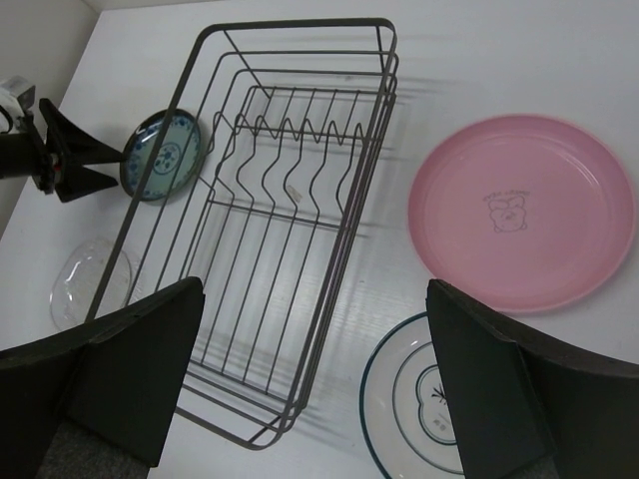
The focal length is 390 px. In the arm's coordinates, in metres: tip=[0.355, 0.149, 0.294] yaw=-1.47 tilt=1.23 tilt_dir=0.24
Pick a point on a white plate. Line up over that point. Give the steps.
White plate: at (406, 426)
Going straight down, the gripper lands at: (424, 340)
Gap right in the picture ≈ -0.022 m
Gap up in the picture ≈ -0.079 m
Picture right, in the arm's axes = (cos(yaw), sin(yaw)) = (cos(-1.47), sin(-1.47)) = (0.101, -0.995)
Picture up, in the arm's axes = (-sin(yaw), cos(yaw)) = (0.995, 0.101)
Move = gap right * picture right + gap up * picture up = -0.022 * (0.101, -0.995) + (-0.079) * (0.995, 0.101) = (-0.081, 0.014) m
Goal = tip + move = (0.355, 0.149) + (-0.081, 0.014) = (0.274, 0.163) m
Length of the move = sqrt((-0.081)^2 + 0.014^2) = 0.082 m
Lined up before the move (within 0.02 m)? 0.082 >= 0.02, so no
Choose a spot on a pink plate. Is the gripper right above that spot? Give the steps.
Pink plate: at (522, 202)
Going straight down, the gripper lands at: (424, 340)
Gap right in the picture ≈ 0.107 m
Gap up in the picture ≈ 0.130 m
Picture right, in the arm's axes = (cos(yaw), sin(yaw)) = (cos(-1.47), sin(-1.47)) = (0.101, -0.995)
Picture up, in the arm's axes = (-sin(yaw), cos(yaw)) = (0.995, 0.101)
Move = gap right * picture right + gap up * picture up = 0.107 * (0.101, -0.995) + 0.130 * (0.995, 0.101) = (0.140, -0.093) m
Goal = tip + move = (0.355, 0.149) + (0.140, -0.093) = (0.495, 0.056) m
Length of the move = sqrt(0.140^2 + (-0.093)^2) = 0.168 m
Lined up (within 0.02 m)? 0.168 >= 0.02, so no
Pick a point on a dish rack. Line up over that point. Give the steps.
Dish rack: at (292, 107)
Going straight down, the gripper lands at: (424, 340)
Gap right in the picture ≈ -0.152 m
Gap up in the picture ≈ 0.309 m
Picture right, in the arm's axes = (cos(yaw), sin(yaw)) = (cos(-1.47), sin(-1.47)) = (0.101, -0.995)
Picture up, in the arm's axes = (-sin(yaw), cos(yaw)) = (0.995, 0.101)
Move = gap right * picture right + gap up * picture up = -0.152 * (0.101, -0.995) + 0.309 * (0.995, 0.101) = (0.292, 0.182) m
Goal = tip + move = (0.355, 0.149) + (0.292, 0.182) = (0.647, 0.331) m
Length of the move = sqrt(0.292^2 + 0.182^2) = 0.344 m
Lined up before the move (within 0.02 m)? 0.344 >= 0.02, so no
